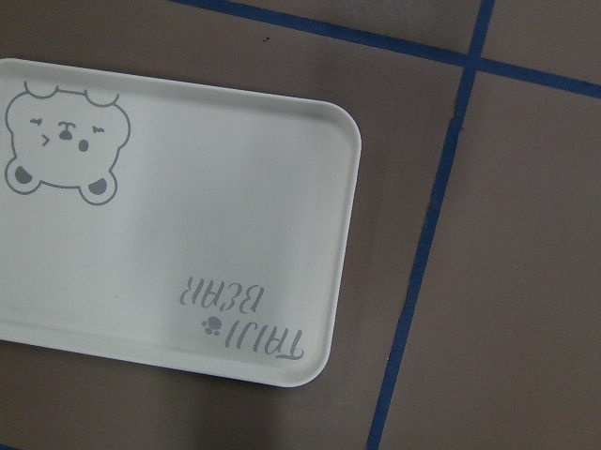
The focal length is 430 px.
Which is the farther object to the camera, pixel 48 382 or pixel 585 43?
pixel 48 382

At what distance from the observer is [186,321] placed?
35.1cm

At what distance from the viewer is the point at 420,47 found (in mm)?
336

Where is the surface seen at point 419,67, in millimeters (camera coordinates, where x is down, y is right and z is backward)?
(-122, 91, -336)

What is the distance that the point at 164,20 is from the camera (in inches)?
13.46

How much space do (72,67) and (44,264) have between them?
15.9cm

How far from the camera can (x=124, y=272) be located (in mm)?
350

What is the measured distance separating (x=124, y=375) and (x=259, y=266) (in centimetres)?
14.3

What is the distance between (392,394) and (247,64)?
287 millimetres

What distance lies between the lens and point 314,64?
0.339 metres

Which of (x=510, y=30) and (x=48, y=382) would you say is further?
(x=48, y=382)

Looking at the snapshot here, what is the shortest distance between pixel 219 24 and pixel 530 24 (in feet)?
0.788

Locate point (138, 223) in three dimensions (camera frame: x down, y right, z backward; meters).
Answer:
(0.000, -0.131, -0.349)

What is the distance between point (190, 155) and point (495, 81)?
24.5 centimetres

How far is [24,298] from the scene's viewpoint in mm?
353

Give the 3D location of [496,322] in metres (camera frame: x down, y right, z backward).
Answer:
(0.078, 0.154, -0.343)

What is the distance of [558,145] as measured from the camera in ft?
1.100

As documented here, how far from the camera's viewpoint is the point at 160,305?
1.150ft

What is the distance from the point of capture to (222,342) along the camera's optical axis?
350 mm

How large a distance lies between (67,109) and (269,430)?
1.003ft
